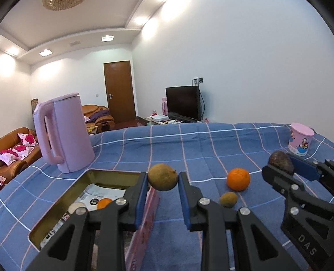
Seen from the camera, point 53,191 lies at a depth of 219 mm.
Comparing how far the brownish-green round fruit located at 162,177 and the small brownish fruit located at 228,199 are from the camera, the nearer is the brownish-green round fruit.
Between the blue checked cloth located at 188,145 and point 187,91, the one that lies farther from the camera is point 187,91.
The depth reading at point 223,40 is 1106 mm.
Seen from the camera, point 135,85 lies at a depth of 4090 mm.
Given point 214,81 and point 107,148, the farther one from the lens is point 214,81.
